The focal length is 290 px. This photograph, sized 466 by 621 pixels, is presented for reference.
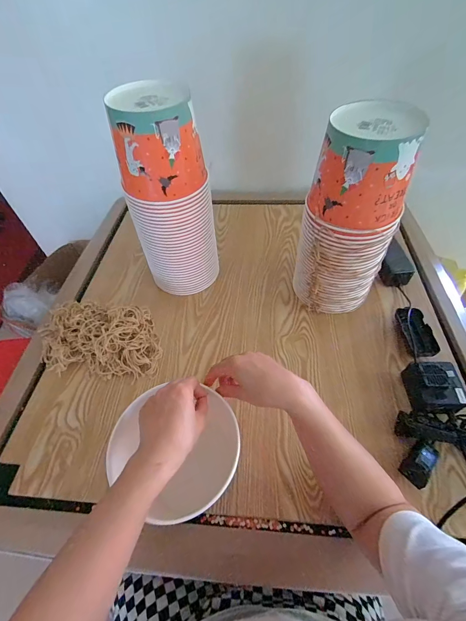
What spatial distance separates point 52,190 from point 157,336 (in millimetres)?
905

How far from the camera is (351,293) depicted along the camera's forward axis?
23.35 inches

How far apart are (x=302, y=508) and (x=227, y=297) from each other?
426mm

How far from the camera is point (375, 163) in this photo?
398 mm

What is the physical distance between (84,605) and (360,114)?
659 mm

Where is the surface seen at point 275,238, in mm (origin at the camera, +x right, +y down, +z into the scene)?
(117, -200, 813)

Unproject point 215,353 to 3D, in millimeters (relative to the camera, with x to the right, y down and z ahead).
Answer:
(-35, 87, 589)

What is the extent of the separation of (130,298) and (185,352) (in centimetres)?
20.4

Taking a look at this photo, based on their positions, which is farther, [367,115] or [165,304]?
[165,304]

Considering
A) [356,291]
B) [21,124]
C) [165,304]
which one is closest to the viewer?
[356,291]

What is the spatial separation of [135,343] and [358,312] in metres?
0.48

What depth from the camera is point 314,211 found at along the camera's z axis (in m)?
0.50

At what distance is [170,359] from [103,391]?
0.440 ft

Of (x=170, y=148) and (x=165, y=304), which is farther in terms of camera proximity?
(x=165, y=304)

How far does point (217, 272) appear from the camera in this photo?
0.73 metres

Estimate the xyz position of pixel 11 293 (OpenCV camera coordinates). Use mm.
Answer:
(-725, -55, 956)

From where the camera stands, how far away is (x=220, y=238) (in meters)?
0.82

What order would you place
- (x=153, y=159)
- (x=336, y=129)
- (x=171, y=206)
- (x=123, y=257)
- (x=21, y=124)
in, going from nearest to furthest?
(x=336, y=129) → (x=153, y=159) → (x=171, y=206) → (x=123, y=257) → (x=21, y=124)

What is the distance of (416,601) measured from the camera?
0.25 m

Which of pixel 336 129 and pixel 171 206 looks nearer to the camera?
pixel 336 129

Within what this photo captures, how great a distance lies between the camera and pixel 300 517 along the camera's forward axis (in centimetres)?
42.7

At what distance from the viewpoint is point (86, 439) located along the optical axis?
1.650 ft

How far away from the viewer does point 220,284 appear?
28.09 inches
